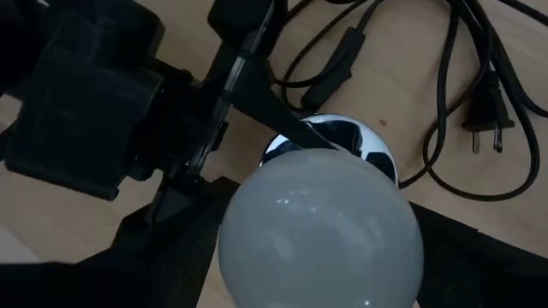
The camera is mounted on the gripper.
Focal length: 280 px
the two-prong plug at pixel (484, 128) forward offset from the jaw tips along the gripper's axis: 8.9 cm
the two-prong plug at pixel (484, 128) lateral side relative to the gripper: Right
